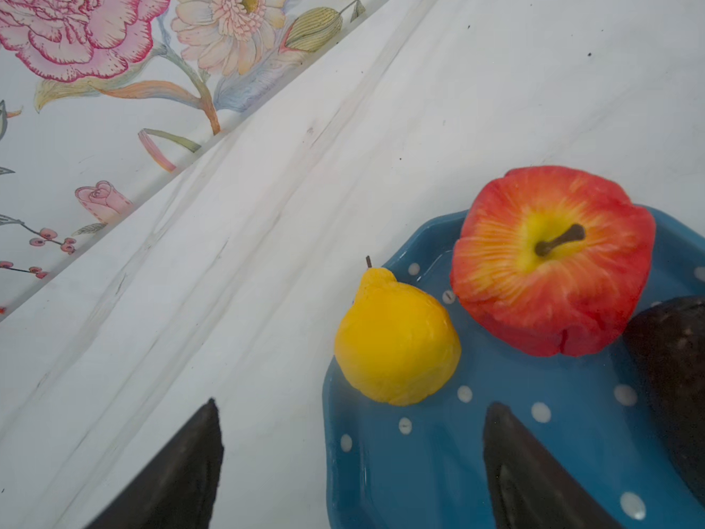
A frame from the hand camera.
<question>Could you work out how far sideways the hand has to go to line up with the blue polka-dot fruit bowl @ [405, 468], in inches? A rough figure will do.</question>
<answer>1 inch to the right.</answer>
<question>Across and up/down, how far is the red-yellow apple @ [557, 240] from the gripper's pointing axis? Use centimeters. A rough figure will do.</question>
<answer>You'd move 7 centimeters to the right and 3 centimeters up.</answer>
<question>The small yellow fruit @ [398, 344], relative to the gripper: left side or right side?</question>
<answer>Right.</answer>
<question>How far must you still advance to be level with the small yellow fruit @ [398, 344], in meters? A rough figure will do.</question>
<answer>0.04 meters.</answer>
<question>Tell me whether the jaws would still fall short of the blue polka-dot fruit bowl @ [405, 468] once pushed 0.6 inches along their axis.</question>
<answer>Yes.</answer>
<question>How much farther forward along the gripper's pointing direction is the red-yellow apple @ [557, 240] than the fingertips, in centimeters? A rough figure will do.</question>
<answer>4 centimeters.</answer>
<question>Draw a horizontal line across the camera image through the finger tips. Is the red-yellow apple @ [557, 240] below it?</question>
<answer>No.</answer>
